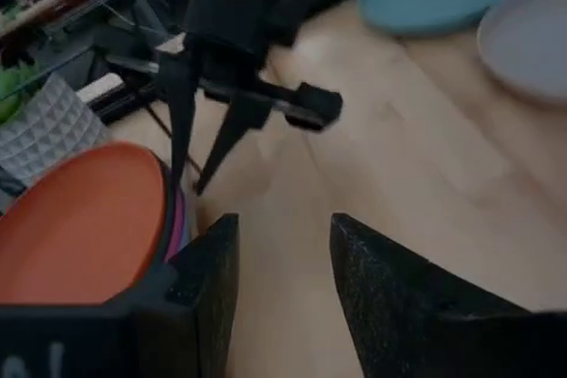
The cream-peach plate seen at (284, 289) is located twenty centimetres from the end effector's fingertips.
